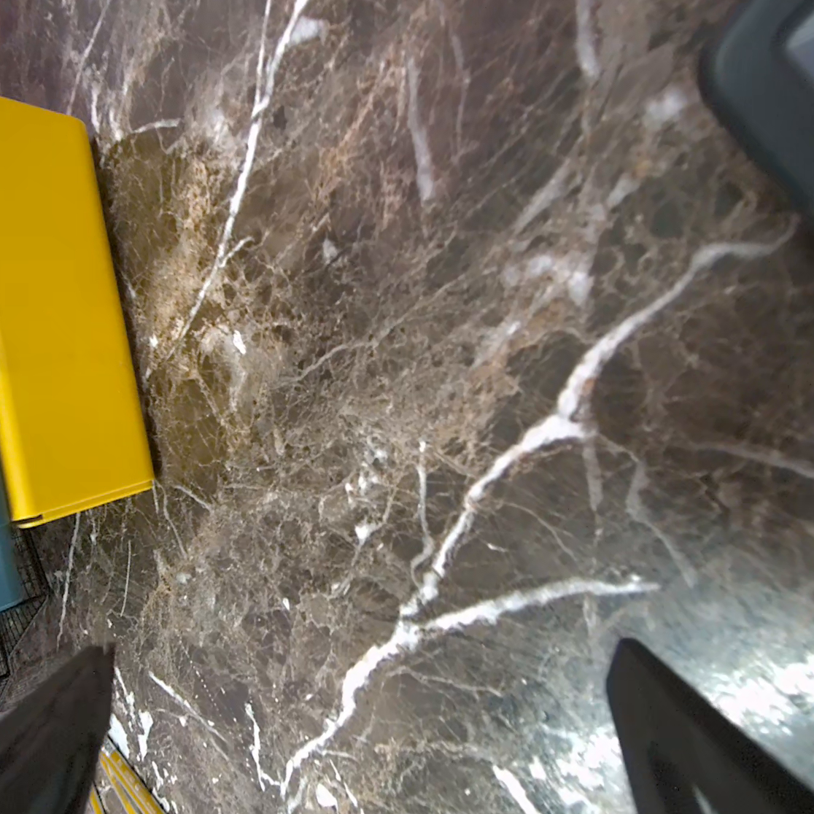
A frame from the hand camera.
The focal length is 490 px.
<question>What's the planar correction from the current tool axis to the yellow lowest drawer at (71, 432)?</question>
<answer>left by 139 millimetres, down by 35 millimetres</answer>
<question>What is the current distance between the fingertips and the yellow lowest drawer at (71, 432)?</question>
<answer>approximately 203 millimetres</answer>
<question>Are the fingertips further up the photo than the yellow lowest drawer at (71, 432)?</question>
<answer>no</answer>
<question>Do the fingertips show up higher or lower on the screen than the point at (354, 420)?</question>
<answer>lower</answer>
